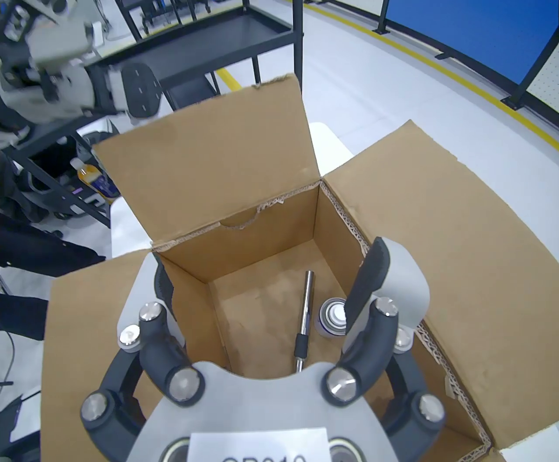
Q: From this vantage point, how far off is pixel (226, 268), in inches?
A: 14.3
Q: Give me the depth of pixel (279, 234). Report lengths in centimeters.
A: 33.4
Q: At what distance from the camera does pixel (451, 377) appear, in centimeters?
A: 16.2
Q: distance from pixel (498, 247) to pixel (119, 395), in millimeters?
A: 274
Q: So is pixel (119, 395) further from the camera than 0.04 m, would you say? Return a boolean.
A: true
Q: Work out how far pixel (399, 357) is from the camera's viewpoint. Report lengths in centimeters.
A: 7.6
